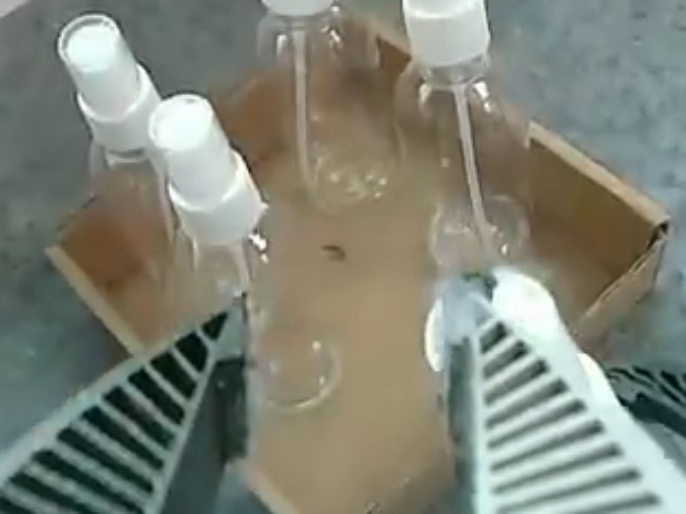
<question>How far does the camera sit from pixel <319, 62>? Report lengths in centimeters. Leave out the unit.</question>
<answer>32.7</answer>
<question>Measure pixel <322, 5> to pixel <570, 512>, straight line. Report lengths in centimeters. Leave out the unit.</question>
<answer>23.4</answer>
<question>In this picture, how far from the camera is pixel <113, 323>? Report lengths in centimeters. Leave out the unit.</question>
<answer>33.5</answer>
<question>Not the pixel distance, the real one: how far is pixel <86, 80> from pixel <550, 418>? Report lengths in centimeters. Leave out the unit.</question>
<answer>19.8</answer>
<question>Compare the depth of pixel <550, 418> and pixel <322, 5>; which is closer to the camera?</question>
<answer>pixel <550, 418></answer>
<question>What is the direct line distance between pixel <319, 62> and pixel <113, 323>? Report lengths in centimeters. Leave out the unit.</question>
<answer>11.3</answer>
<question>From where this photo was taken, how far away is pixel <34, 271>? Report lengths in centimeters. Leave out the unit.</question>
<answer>40.2</answer>
